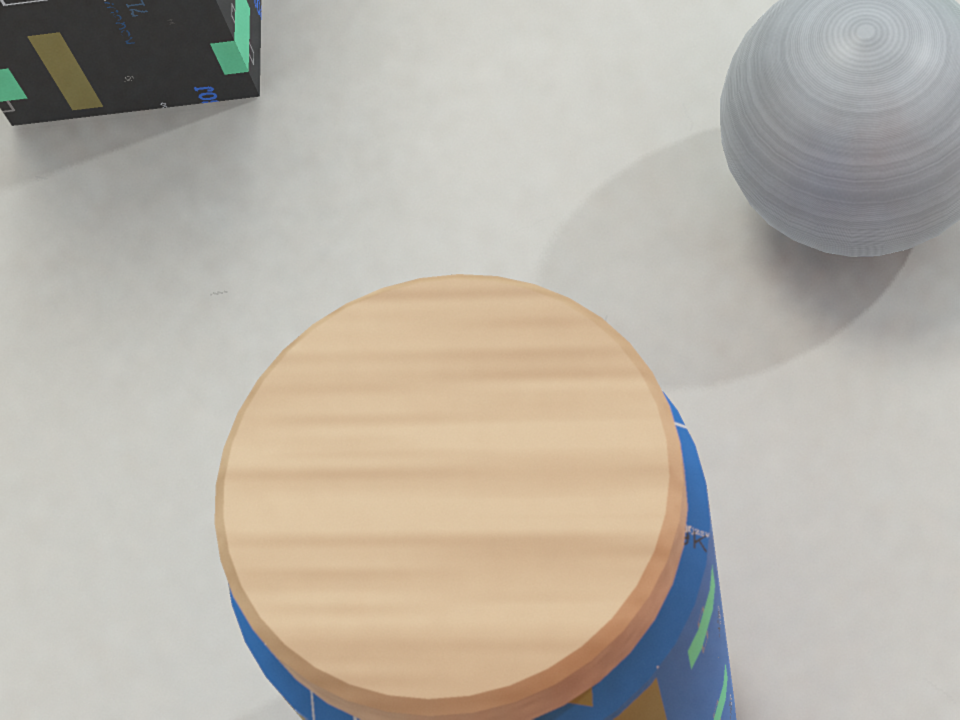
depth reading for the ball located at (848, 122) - 426 millimetres
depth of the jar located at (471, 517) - 297 millimetres
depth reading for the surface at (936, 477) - 451 millimetres
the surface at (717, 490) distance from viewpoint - 458 millimetres
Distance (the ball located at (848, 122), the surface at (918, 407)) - 75 millimetres
